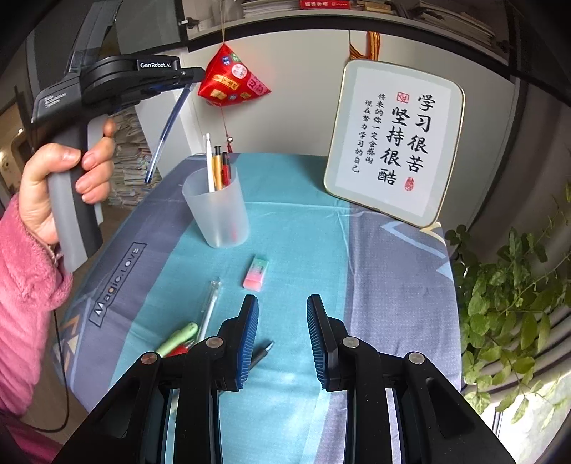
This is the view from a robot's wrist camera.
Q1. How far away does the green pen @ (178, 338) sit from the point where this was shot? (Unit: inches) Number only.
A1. 8.1

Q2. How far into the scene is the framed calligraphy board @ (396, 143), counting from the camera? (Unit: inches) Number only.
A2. 10.5

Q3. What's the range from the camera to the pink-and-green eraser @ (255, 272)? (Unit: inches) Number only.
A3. 10.2

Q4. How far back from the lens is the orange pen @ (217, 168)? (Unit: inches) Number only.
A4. 10.3

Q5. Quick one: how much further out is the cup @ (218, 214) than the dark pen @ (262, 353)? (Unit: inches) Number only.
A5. 2.3

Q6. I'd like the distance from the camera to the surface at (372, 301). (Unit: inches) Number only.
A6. 9.0

